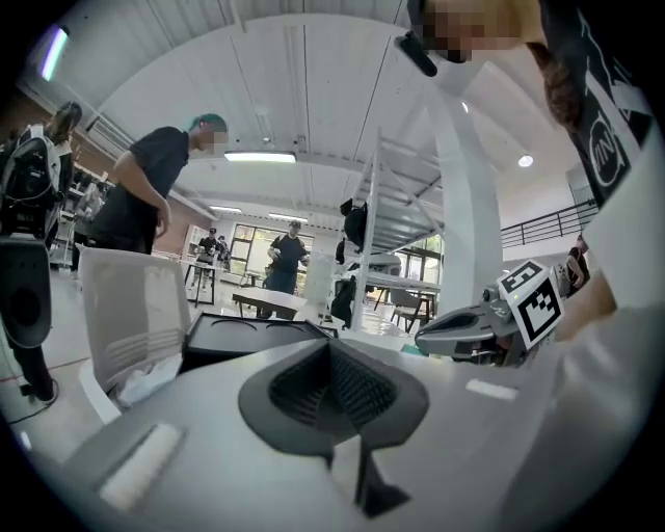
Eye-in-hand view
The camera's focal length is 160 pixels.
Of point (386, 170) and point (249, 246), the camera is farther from point (249, 246).
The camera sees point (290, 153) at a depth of 1.96 meters.
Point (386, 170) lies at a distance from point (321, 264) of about 4.57 meters.
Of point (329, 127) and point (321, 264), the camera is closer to point (329, 127).
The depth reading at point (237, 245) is 4.69 meters.
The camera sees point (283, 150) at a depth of 2.31 meters.
